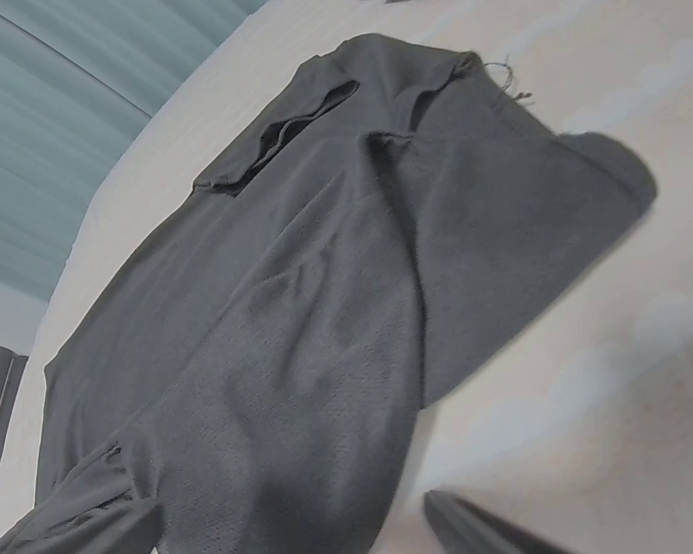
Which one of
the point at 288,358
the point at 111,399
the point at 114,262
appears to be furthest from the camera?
the point at 114,262

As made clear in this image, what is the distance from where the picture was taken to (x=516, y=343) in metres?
0.098

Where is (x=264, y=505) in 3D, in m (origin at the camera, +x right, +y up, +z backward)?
(-0.028, -0.083, -0.101)

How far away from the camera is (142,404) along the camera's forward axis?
7.49 inches

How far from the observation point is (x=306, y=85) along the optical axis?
0.248 m

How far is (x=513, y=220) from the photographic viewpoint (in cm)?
11.7

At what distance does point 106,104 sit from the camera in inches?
45.83

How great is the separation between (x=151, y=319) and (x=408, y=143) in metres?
0.220

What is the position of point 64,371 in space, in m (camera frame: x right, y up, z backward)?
(-0.368, -0.114, -0.329)

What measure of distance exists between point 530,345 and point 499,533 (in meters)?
0.054

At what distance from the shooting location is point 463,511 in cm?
7.3

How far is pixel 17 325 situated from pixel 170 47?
1.973 meters

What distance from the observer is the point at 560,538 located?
0.065 metres

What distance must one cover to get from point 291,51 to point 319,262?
34.4cm

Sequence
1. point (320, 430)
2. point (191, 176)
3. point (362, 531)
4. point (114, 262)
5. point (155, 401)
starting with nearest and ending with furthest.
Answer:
point (362, 531)
point (320, 430)
point (155, 401)
point (191, 176)
point (114, 262)

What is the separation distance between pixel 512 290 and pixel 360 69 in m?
0.195

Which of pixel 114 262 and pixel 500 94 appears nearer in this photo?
pixel 500 94

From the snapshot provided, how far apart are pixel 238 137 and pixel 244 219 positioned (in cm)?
11.7

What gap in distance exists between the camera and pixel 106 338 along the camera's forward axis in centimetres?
27.8

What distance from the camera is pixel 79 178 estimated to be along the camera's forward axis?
1343 mm

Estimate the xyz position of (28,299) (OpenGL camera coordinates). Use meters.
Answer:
(-2.191, -0.074, -1.682)

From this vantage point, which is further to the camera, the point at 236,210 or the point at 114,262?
the point at 114,262

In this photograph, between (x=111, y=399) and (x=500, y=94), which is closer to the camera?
(x=500, y=94)
